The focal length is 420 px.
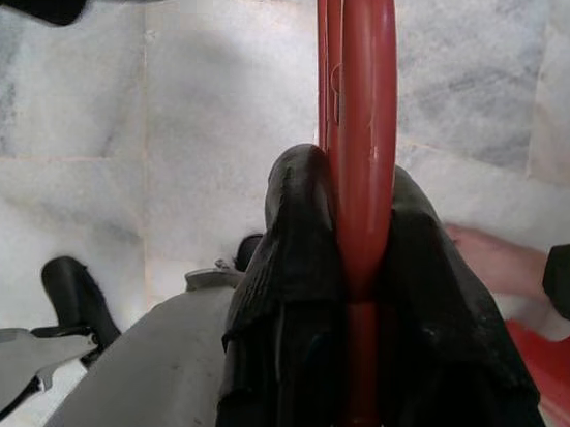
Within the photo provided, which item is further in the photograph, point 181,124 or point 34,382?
point 181,124

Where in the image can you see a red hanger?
[366,89]

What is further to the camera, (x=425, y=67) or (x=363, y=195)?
(x=425, y=67)

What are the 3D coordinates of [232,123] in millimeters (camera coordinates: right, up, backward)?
(-81, 137, -635)

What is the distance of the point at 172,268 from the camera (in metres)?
0.651

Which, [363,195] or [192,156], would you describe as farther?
[192,156]

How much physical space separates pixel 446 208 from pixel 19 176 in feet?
2.191

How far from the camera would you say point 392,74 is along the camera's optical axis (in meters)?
0.061

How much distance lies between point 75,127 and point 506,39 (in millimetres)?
675

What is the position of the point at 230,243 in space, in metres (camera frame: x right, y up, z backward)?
(-0.085, -0.047, -0.645)

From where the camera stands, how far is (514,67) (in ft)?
2.036

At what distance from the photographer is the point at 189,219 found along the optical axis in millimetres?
646

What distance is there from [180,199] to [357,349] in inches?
23.95

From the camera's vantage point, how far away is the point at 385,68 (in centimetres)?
6.0

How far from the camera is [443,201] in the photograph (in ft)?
2.090

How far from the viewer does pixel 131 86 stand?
0.639 m

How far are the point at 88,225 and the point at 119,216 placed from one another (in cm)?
5.2

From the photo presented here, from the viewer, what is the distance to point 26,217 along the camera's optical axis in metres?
0.660
